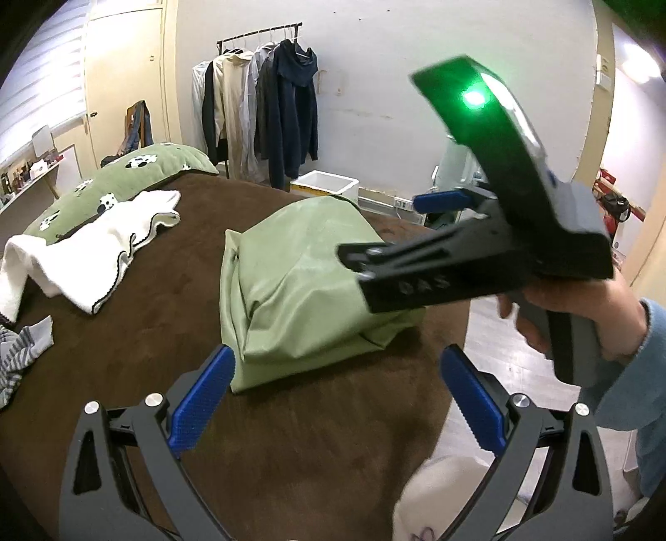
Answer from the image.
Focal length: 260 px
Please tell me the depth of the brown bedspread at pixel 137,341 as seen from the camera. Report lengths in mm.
Maybe 328mm.

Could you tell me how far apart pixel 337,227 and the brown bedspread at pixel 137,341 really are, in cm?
Straight line: 40.4cm.

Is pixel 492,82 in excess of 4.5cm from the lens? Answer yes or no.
yes

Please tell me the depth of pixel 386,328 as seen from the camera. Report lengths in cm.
I'd say 33.6cm.

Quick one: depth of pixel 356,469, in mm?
Estimated at 221mm.

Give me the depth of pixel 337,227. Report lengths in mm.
It's 438mm away.

